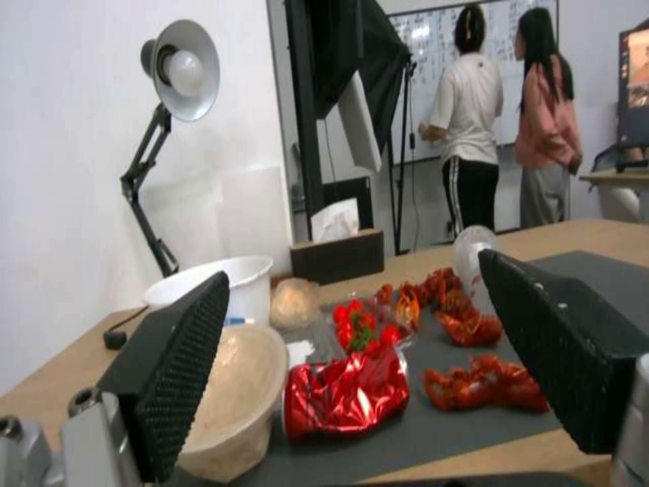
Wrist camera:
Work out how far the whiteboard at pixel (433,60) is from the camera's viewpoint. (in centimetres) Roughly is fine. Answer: About 254 cm.
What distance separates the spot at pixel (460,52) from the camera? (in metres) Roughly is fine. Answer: About 2.12 m.
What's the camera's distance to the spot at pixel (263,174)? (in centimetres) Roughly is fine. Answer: About 80 cm.
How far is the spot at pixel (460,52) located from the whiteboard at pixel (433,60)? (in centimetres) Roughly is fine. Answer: About 44 cm.
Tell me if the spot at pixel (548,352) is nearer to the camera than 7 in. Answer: Yes.
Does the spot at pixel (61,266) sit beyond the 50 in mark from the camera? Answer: No.
